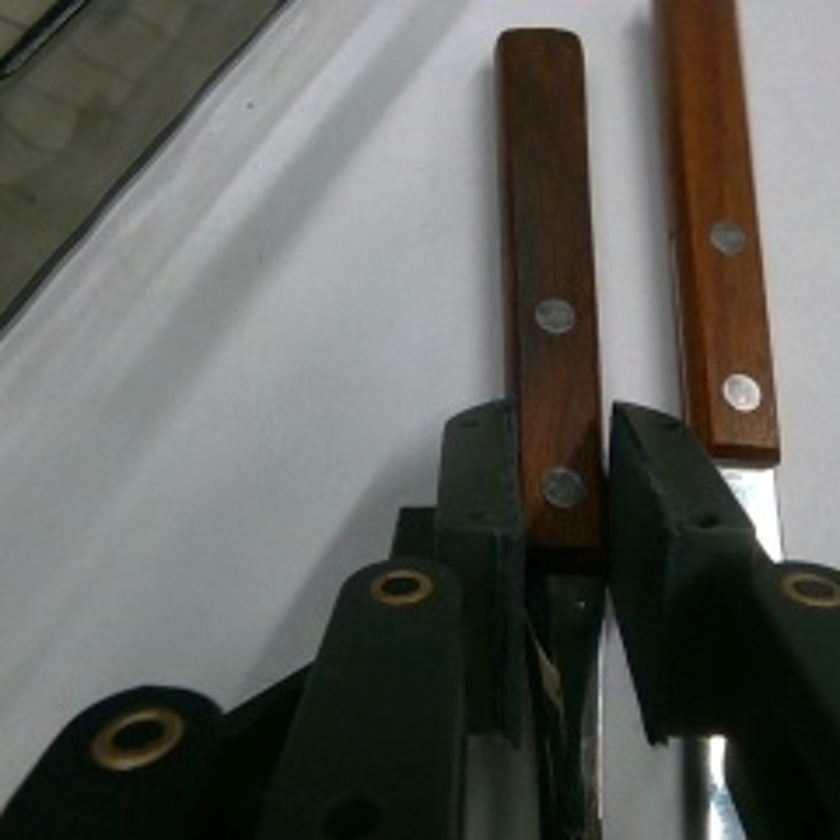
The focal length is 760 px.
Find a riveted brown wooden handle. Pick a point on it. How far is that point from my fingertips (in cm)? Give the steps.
Where the fingertips would meet: at (558, 470), depth ≈ 11.4 cm
Riveted brown wooden handle: at (701, 89), depth ≈ 13.4 cm
Forward = object depth − fingertip depth = 13.4 − 11.4 = 2.0 cm
Right of the fingertips ≈ 2.7 cm
Down from the fingertips ≈ -6.6 cm
Total distance = √(forward² + right² + down²) = √(2.0² + 2.7² + (-6.6)²) = 7.4 cm
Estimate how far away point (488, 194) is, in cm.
13.4
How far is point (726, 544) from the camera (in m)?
0.071
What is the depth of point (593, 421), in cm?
9.5
